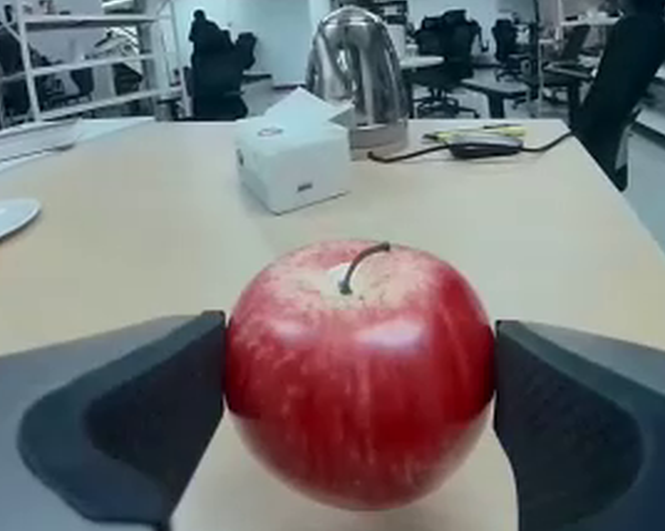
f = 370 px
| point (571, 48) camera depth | 258.3 centimeters |
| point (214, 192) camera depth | 43.9 centimeters |
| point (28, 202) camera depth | 43.6 centimeters |
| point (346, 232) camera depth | 33.0 centimeters |
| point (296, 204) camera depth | 37.6 centimeters |
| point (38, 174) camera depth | 58.3 centimeters |
